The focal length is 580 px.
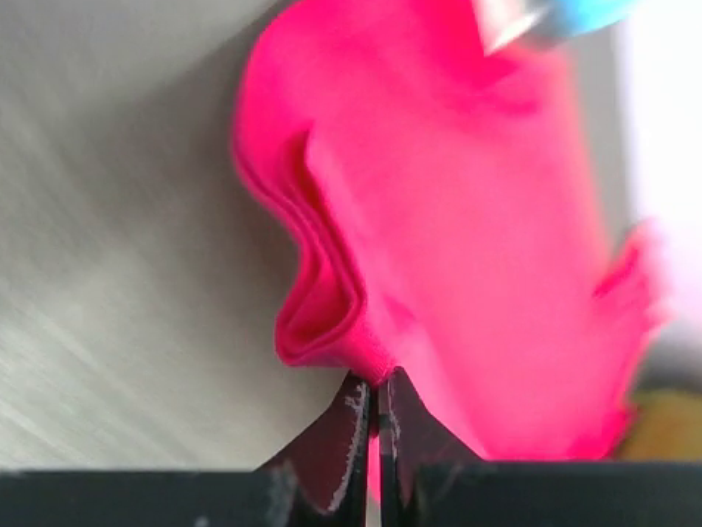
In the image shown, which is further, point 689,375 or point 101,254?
point 689,375

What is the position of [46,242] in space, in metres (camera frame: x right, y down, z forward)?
(-0.106, -0.007, 0.209)

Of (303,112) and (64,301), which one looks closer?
(64,301)

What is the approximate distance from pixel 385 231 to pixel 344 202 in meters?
0.040

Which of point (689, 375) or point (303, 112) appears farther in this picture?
point (689, 375)

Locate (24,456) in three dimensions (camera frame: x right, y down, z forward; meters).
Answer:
(-0.120, 0.071, 0.216)

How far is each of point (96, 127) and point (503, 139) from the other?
259 mm

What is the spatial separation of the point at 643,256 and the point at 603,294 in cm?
10.3

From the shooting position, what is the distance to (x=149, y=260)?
23.7 centimetres

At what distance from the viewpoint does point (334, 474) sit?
0.076 m

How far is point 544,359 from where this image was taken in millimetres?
488

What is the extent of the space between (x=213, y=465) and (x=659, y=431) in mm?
623

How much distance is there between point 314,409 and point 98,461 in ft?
0.389

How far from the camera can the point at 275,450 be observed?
0.306 metres

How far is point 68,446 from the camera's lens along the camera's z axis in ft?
0.743

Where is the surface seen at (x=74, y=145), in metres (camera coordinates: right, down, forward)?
(-0.096, -0.041, 0.210)

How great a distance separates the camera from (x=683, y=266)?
64.2 cm

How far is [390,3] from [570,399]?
1.338 feet

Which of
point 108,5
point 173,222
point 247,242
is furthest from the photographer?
point 247,242

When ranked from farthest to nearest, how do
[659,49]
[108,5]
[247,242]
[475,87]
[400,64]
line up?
1. [659,49]
2. [475,87]
3. [400,64]
4. [247,242]
5. [108,5]

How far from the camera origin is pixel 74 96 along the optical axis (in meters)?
0.207

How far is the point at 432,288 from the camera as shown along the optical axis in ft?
1.172

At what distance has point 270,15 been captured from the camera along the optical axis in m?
0.257
